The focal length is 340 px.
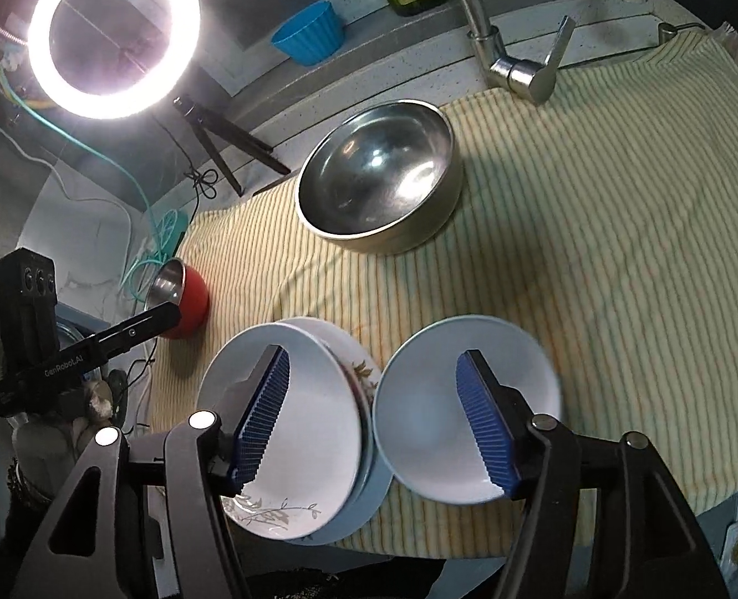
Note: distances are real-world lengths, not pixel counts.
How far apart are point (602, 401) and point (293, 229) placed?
1.165ft

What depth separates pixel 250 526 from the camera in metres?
0.227

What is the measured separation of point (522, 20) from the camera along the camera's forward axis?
0.327 m

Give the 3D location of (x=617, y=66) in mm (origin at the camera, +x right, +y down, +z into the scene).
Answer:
(274, -244, 230)

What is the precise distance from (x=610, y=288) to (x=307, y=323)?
251 mm

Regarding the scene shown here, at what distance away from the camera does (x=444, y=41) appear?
37.5 cm

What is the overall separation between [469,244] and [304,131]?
39.5cm

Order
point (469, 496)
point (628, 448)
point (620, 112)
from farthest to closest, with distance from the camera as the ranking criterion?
point (620, 112)
point (469, 496)
point (628, 448)

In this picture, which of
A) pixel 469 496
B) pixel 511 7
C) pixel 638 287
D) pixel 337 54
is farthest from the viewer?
pixel 337 54

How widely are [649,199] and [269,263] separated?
0.396m

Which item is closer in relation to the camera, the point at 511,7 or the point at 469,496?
the point at 469,496

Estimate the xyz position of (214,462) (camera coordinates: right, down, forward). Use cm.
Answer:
(-3.6, 3.9, 6.7)

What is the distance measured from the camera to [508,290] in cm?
24.6

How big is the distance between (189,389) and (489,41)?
54.4cm

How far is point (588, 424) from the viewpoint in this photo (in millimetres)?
188

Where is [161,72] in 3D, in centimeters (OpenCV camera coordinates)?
(-27.0, -28.3, 30.5)

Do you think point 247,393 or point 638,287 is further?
point 638,287

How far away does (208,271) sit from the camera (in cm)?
45.7

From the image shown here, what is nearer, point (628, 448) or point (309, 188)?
point (628, 448)

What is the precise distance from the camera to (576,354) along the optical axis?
206 millimetres

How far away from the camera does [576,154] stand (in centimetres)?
24.3

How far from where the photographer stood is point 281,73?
480 mm

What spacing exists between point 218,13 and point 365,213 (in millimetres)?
512
